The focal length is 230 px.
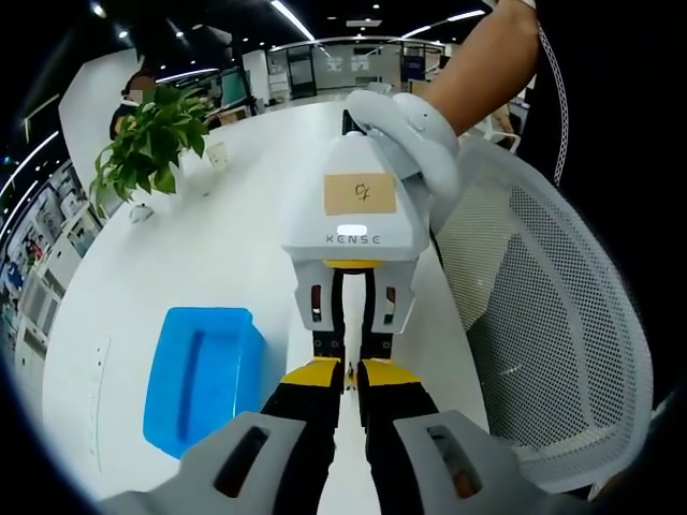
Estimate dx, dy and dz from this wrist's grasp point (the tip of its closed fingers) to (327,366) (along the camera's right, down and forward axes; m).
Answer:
(-0.014, -0.004, -0.009)

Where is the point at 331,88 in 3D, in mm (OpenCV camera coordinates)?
(-460, -4422, 4673)

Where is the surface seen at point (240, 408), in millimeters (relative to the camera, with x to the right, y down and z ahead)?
(-93, 129, 148)

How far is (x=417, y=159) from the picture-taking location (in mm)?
81

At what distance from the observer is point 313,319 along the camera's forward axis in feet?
0.513

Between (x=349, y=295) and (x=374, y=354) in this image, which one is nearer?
(x=374, y=354)

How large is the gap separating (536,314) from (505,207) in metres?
0.140

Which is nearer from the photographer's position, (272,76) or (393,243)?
(393,243)

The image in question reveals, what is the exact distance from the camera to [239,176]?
0.537m

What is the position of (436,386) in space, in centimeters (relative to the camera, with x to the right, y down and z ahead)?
(8.6, 12.5, 18.6)

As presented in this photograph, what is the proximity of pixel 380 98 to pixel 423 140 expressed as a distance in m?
0.025

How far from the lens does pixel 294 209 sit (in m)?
0.082

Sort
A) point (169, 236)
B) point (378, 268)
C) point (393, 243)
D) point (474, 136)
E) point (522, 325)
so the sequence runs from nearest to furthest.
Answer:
point (393, 243) → point (378, 268) → point (522, 325) → point (474, 136) → point (169, 236)

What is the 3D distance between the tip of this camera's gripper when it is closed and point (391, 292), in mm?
55

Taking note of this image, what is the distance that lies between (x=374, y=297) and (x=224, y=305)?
0.220m

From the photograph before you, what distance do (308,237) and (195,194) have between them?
2.026 ft

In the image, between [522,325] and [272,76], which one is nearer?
[522,325]

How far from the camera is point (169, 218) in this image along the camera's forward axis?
1.470ft

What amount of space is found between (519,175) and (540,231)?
74mm

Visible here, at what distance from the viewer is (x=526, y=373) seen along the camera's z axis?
0.172 metres

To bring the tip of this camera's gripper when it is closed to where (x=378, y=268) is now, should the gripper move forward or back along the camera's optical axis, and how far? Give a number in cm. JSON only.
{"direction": "forward", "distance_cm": 3.0}

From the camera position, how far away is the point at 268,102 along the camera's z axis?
4810mm

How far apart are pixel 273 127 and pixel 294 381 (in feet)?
3.701

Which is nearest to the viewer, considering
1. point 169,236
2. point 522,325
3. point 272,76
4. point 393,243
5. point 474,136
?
point 393,243

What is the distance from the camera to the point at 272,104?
4860 millimetres

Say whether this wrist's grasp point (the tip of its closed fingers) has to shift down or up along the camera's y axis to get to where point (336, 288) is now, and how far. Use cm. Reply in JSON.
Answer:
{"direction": "up", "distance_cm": 3.8}

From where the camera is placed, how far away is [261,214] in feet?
1.314
